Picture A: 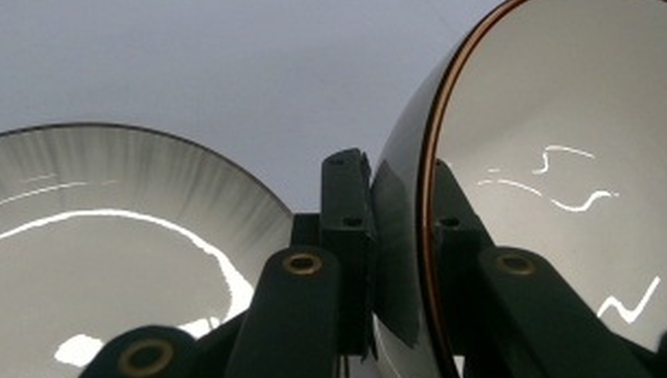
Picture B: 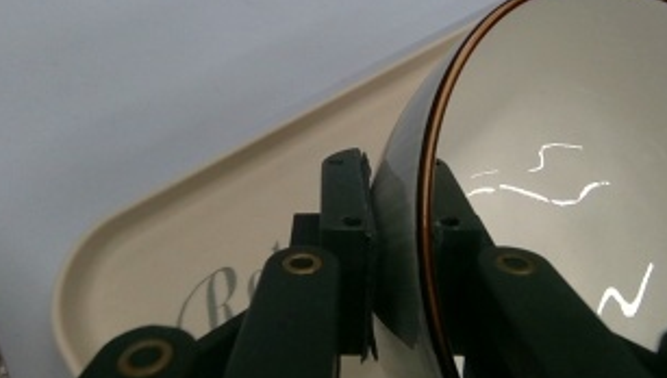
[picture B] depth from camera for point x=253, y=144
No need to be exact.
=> 20 centimetres
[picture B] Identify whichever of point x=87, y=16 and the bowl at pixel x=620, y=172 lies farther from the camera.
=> Point x=87, y=16
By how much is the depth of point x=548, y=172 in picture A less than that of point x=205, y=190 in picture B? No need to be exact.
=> 6 centimetres
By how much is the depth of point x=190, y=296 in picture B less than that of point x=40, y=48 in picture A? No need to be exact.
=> 5 centimetres
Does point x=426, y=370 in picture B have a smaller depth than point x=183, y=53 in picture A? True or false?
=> True
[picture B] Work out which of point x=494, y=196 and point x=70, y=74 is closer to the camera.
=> Point x=494, y=196
